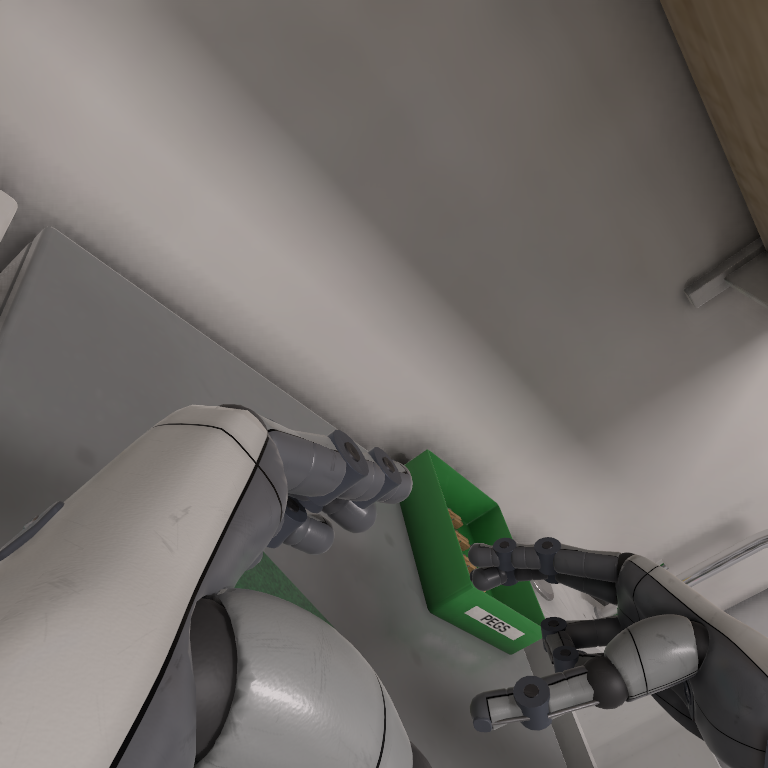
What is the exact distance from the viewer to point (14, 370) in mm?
368

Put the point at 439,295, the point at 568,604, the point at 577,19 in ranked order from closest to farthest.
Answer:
1. the point at 577,19
2. the point at 439,295
3. the point at 568,604

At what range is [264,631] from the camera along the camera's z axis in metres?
0.094

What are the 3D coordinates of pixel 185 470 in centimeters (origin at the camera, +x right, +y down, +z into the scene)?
(-3.4, 1.5, 11.1)

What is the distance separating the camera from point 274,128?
1.607 ft

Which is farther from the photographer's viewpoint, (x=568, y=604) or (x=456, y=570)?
(x=568, y=604)

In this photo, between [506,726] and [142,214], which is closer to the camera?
[142,214]

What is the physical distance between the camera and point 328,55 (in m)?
0.464

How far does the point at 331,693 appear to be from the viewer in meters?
0.096

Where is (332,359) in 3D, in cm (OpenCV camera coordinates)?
(-5.0, -2.4, 64.2)

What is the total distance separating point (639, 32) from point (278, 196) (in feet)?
0.988

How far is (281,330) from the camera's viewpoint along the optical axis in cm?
60.8

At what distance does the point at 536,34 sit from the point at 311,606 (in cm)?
43.0

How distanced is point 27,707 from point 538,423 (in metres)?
0.726

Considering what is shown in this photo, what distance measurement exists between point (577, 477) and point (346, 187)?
0.502 m

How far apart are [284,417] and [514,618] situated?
0.290m

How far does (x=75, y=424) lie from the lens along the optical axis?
38.0 centimetres

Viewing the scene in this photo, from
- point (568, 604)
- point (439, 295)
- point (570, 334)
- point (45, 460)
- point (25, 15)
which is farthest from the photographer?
point (568, 604)

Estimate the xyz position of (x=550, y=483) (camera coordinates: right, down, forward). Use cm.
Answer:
(21.3, 12.7, 83.9)

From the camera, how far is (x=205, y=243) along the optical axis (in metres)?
0.538

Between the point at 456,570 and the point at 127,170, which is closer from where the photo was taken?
the point at 127,170

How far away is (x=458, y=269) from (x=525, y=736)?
42.9cm

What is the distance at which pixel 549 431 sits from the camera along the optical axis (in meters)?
0.773
